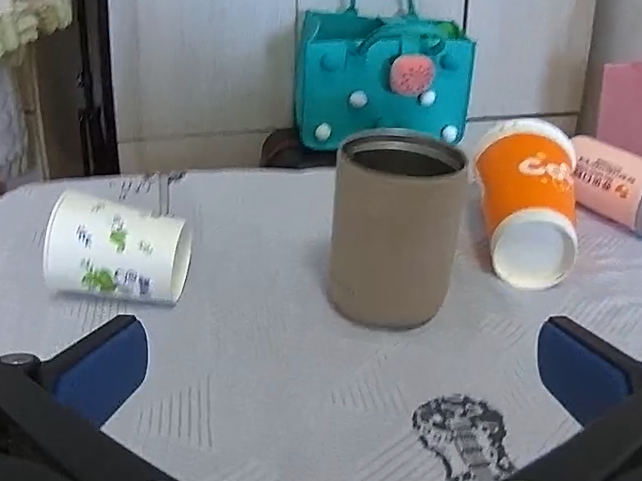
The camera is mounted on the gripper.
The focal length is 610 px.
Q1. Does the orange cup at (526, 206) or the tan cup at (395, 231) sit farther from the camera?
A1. The orange cup is deeper.

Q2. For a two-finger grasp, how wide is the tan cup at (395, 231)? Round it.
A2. That'd be about 3 inches.

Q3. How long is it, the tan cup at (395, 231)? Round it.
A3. It's 5 inches long.

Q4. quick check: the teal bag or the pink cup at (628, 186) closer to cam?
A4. The nearer one is the pink cup.

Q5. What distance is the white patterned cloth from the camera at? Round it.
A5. 12 inches.

